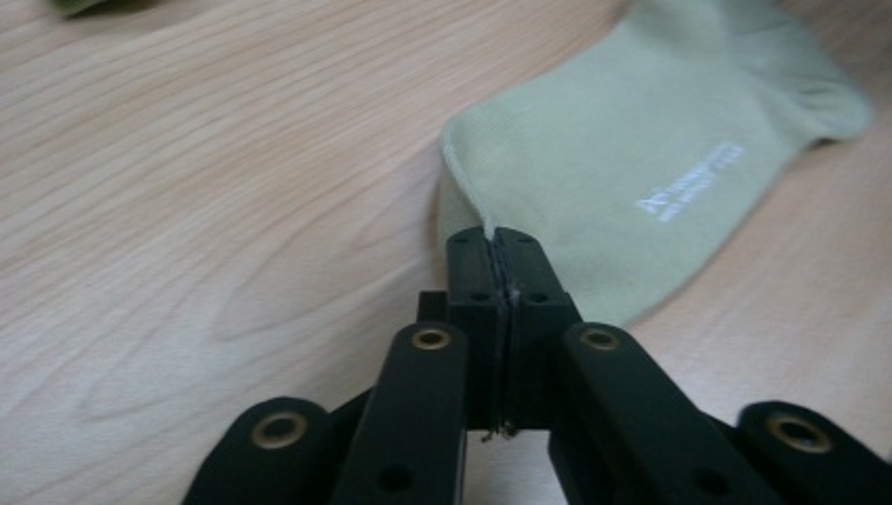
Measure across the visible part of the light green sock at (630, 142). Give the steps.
Actual span ~ 7.8 cm
Edges: (565, 64), (718, 246)
Span in the image = sqrt((718 - 565)**2 + (246 - 64)**2) = 238 px
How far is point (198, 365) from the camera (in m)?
0.101
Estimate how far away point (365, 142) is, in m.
0.135
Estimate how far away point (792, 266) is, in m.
0.135
